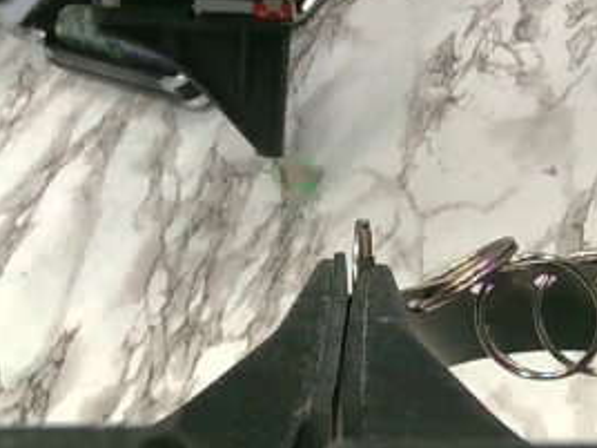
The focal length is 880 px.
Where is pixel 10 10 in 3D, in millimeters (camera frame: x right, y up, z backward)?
(-144, 108, -450)

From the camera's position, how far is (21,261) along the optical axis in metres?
0.62

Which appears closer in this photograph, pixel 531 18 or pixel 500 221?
pixel 500 221

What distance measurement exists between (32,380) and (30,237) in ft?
0.43

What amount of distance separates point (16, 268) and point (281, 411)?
569 millimetres

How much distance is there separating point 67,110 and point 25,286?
182mm

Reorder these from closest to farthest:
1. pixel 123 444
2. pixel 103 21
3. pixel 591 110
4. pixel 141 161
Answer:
pixel 123 444, pixel 103 21, pixel 591 110, pixel 141 161

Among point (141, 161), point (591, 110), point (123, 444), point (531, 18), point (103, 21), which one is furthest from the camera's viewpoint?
point (141, 161)

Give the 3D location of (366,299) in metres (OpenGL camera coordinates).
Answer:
(0.010, -0.011, -0.126)

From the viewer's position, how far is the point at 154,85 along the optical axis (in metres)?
0.65

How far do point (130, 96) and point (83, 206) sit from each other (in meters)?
0.11

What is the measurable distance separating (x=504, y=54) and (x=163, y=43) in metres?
0.22

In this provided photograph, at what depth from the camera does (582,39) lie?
52.3cm

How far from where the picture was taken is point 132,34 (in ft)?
1.48

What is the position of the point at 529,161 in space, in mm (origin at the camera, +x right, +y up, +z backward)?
(130, 35, -481)

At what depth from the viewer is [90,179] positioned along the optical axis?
0.65 meters

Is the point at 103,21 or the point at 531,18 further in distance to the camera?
the point at 531,18

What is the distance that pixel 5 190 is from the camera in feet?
2.27

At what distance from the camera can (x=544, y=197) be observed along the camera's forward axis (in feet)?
1.51

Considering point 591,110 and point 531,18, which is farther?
point 531,18

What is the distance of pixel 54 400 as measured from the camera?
1.731 feet

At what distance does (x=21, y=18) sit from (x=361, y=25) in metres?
0.26

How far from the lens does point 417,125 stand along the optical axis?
539 mm
